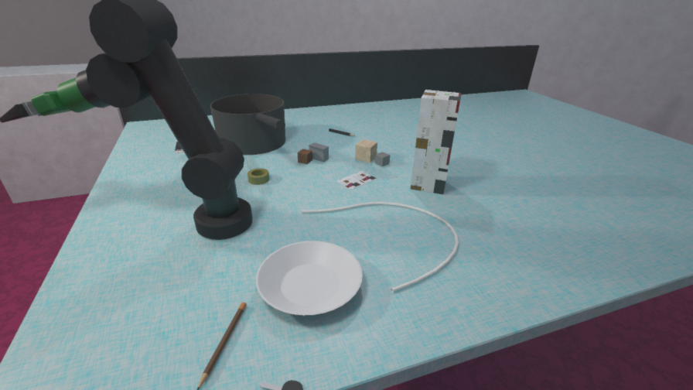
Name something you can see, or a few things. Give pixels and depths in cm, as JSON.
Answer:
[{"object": "pencil", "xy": [222, 344], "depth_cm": 45.7}, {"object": "block", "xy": [319, 152], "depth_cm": 94.0}]

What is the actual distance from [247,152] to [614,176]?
0.95 metres

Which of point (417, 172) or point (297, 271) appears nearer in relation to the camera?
point (297, 271)

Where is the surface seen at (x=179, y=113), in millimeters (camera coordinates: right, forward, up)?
(-260, 558, 127)

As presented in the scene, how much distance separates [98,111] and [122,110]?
1.17m

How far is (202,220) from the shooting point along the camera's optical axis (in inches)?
25.49

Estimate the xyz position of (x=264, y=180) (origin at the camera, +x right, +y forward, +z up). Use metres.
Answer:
(-0.192, 0.837, 0.033)

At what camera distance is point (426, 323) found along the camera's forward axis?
1.643ft

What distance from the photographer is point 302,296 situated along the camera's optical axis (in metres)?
0.54

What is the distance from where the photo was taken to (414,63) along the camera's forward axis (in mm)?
1425

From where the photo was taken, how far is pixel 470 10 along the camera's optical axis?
2.48 metres

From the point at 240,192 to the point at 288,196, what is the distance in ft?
0.37

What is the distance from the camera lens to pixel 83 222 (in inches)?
27.34

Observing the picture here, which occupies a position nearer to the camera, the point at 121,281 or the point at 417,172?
the point at 121,281

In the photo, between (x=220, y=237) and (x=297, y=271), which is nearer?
(x=297, y=271)

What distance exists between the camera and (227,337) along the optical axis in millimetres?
467

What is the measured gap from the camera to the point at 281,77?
1.28 metres

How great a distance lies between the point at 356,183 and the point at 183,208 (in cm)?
38.2
